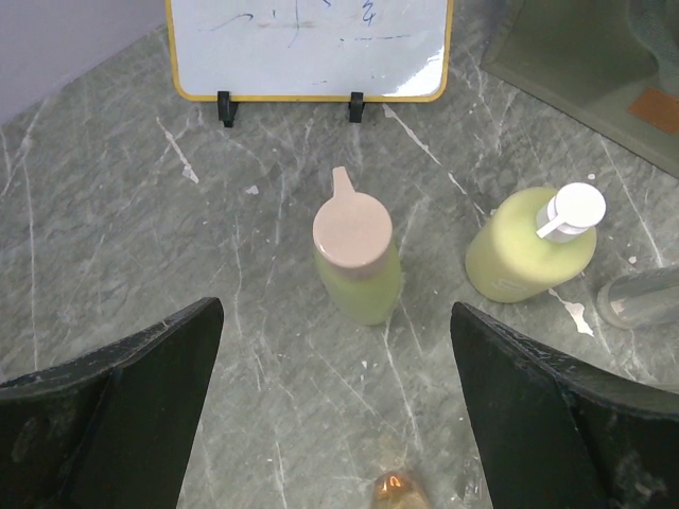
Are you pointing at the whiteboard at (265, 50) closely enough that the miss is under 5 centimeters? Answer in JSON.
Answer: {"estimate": false}
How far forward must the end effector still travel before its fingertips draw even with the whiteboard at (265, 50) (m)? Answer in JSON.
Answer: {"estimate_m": 0.37}
